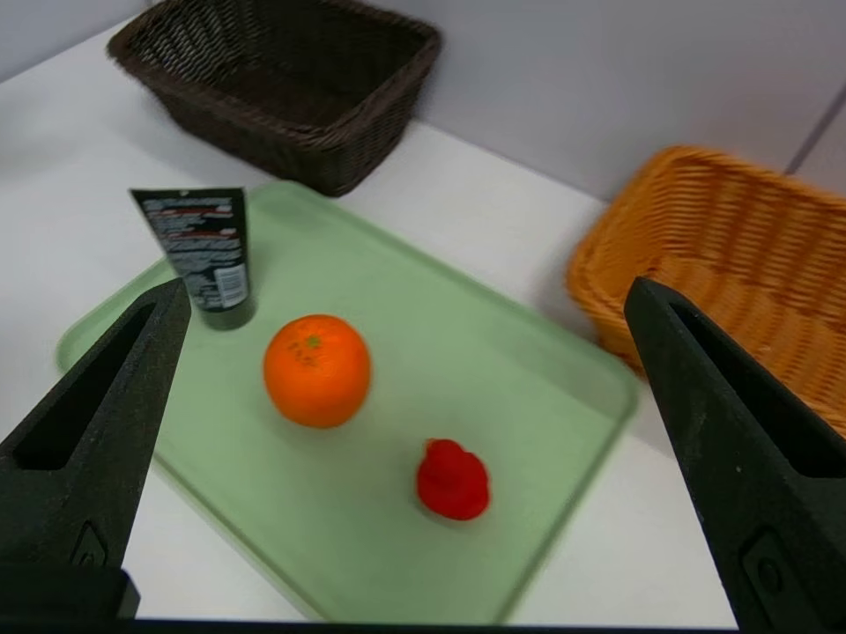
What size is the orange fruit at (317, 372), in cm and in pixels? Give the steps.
Real size ≈ 7.3 cm
Edge pixels: (317, 314), (317, 427)
Size in pixels = 427 − 314 = 113 px
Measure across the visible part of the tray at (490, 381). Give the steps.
Real size ≈ 27.3 cm
Edge pixels: (283, 588), (457, 273)
Size in pixels = √((457 − 283)² + (588 − 273)²) = 360 px
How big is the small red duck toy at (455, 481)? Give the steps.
Real size ≈ 4.5 cm
Edge pixels: (417, 469), (488, 491)
Size in pixels = √((488 − 417)² + (491 − 469)²) = 74 px
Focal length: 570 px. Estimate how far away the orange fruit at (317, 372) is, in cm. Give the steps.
Distance from the camera = focal length × real size ÷ size in pixels = 570 × 7.3 ÷ 113 = 36.8 cm
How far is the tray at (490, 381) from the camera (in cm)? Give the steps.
Distance from the camera = focal length × real size ÷ size in pixels = 570 × 27.3 ÷ 360 = 43.2 cm
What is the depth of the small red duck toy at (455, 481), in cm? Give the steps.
Distance from the camera = focal length × real size ÷ size in pixels = 570 × 4.5 ÷ 74 = 34.7 cm
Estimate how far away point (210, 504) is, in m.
0.379
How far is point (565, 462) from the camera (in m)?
0.383
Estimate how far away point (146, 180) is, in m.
0.581
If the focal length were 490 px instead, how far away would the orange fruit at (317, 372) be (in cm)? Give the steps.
Distance from the camera = focal length × real size ÷ size in pixels = 490 × 7.3 ÷ 113 = 31.7 cm
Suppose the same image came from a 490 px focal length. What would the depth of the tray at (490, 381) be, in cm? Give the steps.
Distance from the camera = focal length × real size ÷ size in pixels = 490 × 27.3 ÷ 360 = 37.2 cm
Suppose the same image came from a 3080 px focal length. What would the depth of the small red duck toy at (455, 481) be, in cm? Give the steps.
Distance from the camera = focal length × real size ÷ size in pixels = 3080 × 4.5 ÷ 74 = 187.3 cm
